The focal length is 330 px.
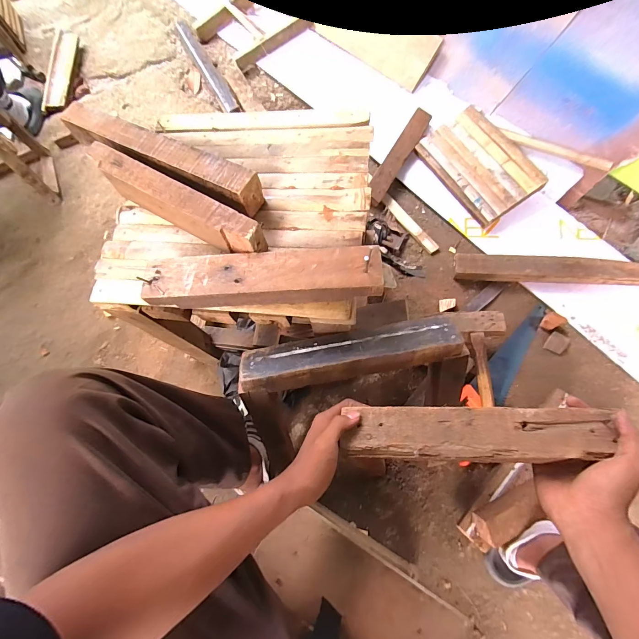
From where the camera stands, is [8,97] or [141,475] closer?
[141,475]

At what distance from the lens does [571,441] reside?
358mm

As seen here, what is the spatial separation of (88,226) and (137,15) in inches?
48.75

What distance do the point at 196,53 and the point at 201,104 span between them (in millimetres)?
257

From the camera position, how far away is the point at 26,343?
0.900 meters

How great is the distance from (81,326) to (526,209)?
1.272 metres

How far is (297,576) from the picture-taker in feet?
1.475

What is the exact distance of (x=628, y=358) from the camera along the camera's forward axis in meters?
0.792

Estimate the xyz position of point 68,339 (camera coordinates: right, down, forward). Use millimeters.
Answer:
(-682, 54, 908)

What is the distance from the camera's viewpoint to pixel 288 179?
0.522 metres

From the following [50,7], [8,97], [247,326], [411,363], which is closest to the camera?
[411,363]

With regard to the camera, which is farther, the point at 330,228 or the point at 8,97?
the point at 8,97

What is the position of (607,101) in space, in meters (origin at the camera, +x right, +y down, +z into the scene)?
(0.733, -0.554, 0.851)

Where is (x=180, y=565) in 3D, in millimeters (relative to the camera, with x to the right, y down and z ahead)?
(-116, 204, 278)

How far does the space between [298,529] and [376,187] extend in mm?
857

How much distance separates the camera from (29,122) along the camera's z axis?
122.5 centimetres

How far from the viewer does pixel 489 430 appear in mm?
377

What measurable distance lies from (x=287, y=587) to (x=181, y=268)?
1.466ft

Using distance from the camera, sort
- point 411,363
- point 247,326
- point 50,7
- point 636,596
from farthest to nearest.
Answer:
point 50,7 → point 247,326 → point 411,363 → point 636,596

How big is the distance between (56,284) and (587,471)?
125.0 cm

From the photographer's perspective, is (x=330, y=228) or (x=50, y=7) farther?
(x=50, y=7)

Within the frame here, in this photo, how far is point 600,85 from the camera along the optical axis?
85.1cm

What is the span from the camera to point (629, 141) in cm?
84.5
